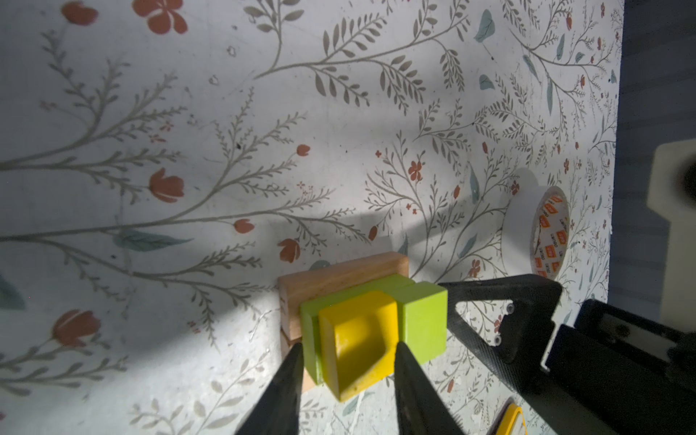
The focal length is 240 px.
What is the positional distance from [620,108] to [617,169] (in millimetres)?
98

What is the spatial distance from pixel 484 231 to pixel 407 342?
0.148 meters

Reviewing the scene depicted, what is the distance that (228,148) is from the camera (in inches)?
4.13

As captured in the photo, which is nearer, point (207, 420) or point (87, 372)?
point (87, 372)

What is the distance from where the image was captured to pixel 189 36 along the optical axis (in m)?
0.095

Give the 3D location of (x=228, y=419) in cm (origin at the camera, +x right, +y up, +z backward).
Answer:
(-5.6, -8.7, -11.3)

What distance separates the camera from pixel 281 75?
11.4cm

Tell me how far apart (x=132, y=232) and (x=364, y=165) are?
10.9 centimetres

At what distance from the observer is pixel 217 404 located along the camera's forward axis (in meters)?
0.110

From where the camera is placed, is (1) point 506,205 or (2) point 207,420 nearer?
(2) point 207,420

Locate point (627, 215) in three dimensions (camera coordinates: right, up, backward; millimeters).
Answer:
(503, 4, -440)

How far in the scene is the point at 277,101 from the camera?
11.4cm

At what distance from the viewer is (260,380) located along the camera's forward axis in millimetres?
120

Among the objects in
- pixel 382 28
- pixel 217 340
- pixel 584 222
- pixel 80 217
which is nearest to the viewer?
pixel 80 217

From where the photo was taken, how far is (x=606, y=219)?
41.2cm

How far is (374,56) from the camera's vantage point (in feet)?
0.463

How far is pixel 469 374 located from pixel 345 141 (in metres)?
0.222
